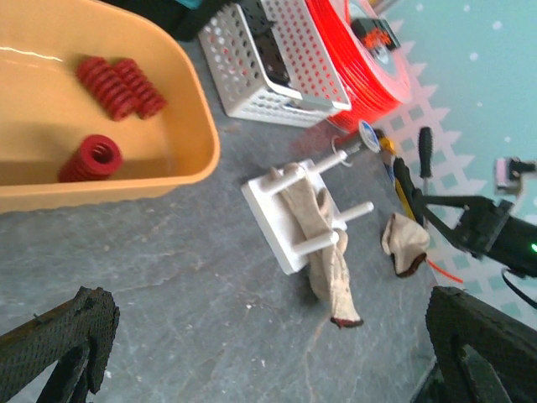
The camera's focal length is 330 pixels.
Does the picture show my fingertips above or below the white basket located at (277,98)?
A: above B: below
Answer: B
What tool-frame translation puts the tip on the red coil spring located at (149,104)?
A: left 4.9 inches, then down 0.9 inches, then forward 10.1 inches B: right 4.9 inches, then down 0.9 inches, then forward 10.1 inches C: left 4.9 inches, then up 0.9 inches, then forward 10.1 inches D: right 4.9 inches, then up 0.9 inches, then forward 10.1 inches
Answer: C
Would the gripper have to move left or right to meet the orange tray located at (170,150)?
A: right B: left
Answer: B
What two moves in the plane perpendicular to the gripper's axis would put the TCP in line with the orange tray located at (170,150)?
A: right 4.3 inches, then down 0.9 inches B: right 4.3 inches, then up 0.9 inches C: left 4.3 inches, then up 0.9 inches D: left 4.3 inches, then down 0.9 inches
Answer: D
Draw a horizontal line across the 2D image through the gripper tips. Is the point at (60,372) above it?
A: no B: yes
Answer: A
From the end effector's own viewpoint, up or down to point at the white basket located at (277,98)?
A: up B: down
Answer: A
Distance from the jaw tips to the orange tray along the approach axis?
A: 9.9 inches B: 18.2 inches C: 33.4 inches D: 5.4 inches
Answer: A
